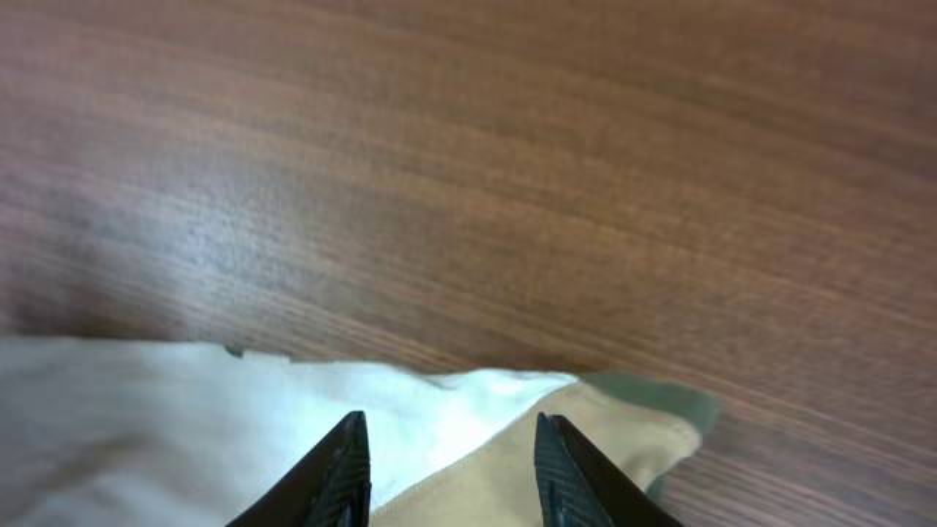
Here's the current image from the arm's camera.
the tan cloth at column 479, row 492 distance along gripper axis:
0.042 m
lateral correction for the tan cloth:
Right: 0.005 m
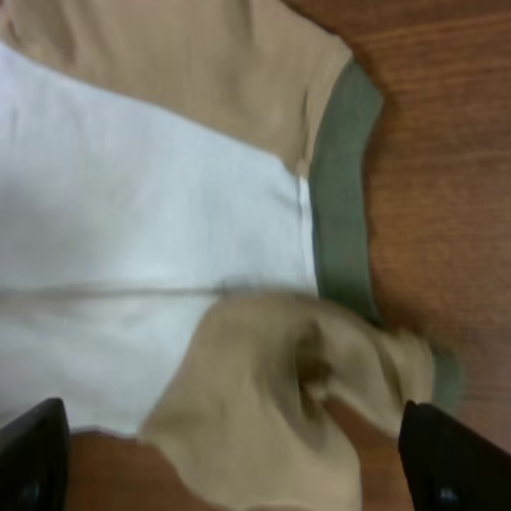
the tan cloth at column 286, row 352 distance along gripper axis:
0.050 m
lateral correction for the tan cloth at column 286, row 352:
Right: 0.013 m
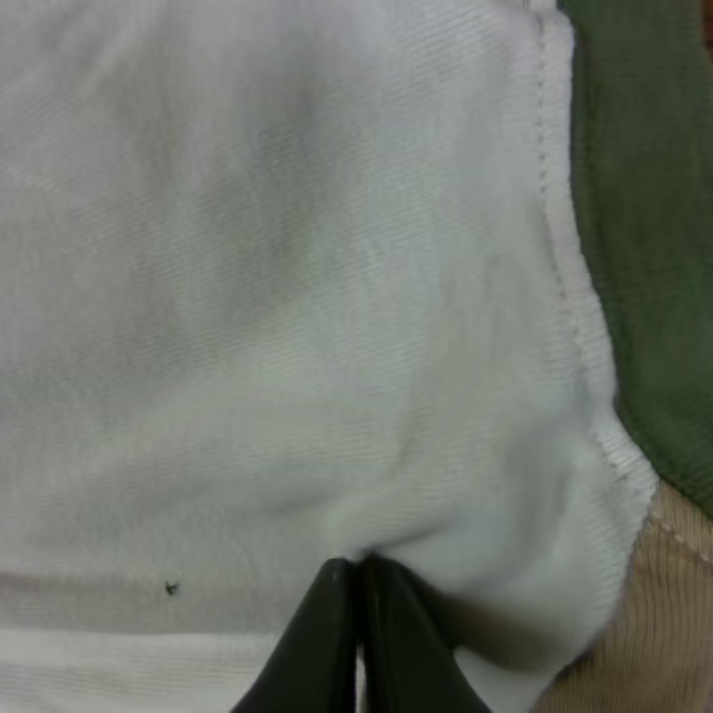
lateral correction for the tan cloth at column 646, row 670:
Right: 0.037 m
